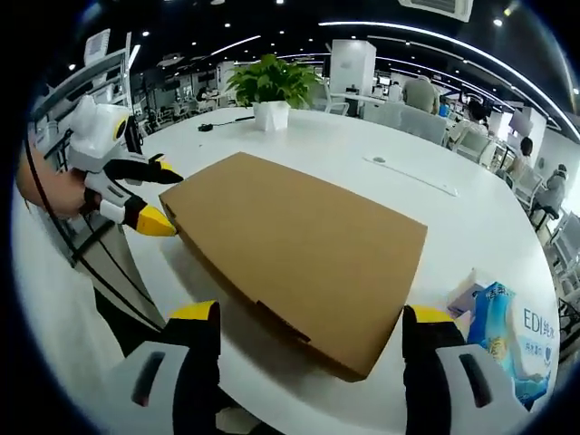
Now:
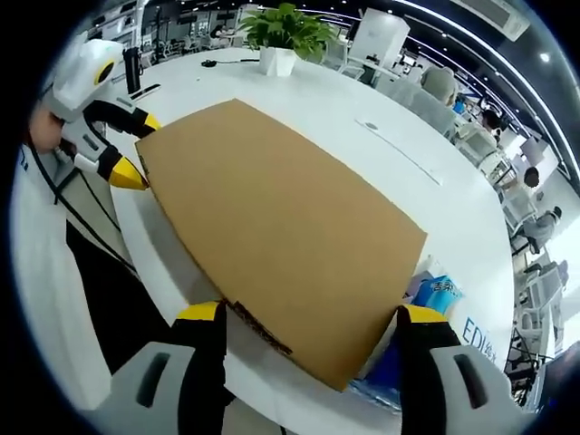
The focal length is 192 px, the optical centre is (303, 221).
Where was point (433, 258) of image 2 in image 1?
[477, 270]
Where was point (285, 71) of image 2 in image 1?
[281, 123]
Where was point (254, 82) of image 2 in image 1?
[254, 139]
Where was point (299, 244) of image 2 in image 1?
[375, 299]
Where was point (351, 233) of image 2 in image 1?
[414, 274]
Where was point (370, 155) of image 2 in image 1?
[387, 189]
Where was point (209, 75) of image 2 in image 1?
[210, 139]
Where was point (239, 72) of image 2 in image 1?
[238, 132]
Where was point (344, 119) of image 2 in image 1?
[352, 159]
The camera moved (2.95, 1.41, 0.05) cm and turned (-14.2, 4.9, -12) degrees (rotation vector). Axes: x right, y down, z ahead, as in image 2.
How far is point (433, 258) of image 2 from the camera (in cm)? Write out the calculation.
Match in image 1: (477, 270)
Lens distortion: too large to triangulate
Depth by eye ~ 18.3 cm
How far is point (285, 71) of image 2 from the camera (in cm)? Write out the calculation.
Match in image 1: (281, 123)
Lens distortion: too large to triangulate
Depth by eye ~ 58.0 cm
